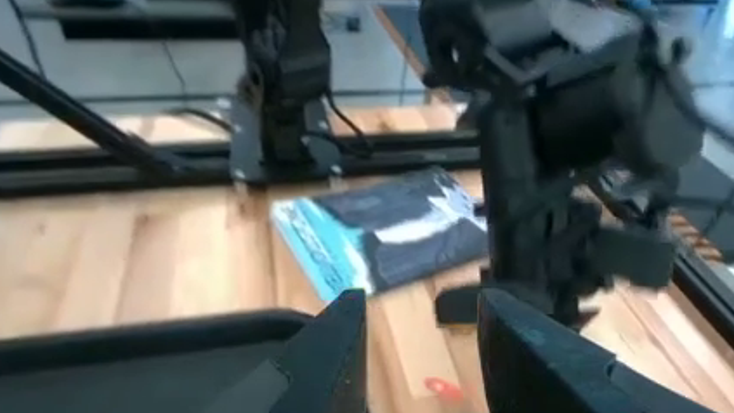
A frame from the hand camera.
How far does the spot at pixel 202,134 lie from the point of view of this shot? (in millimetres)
711
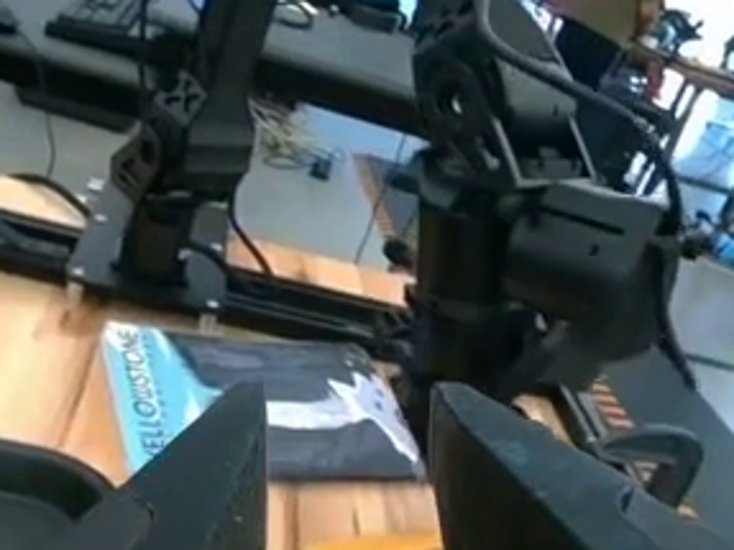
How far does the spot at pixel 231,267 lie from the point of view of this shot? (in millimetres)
715
